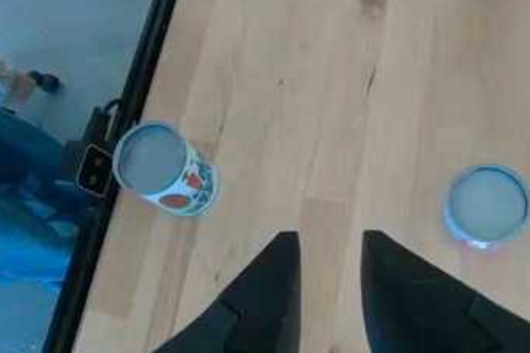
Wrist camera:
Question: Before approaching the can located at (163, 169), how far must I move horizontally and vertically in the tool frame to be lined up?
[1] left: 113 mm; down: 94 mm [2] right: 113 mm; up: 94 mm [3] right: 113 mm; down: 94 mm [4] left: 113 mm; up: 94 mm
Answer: [1]

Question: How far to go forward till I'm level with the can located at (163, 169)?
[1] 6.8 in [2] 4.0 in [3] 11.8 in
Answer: [3]

